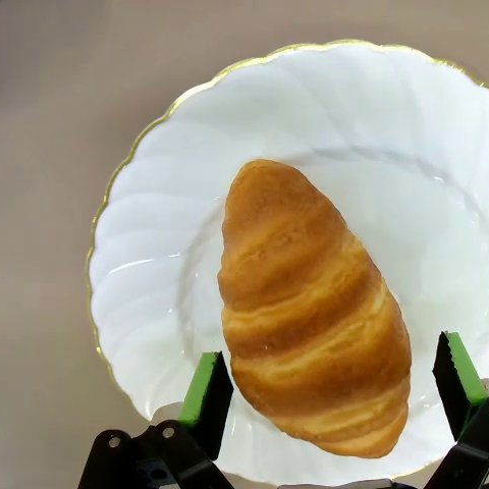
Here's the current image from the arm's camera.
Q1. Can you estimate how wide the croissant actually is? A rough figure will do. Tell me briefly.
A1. It measures about 6 centimeters.

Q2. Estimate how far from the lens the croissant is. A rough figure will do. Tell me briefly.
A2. Somewhere near 12 centimeters.

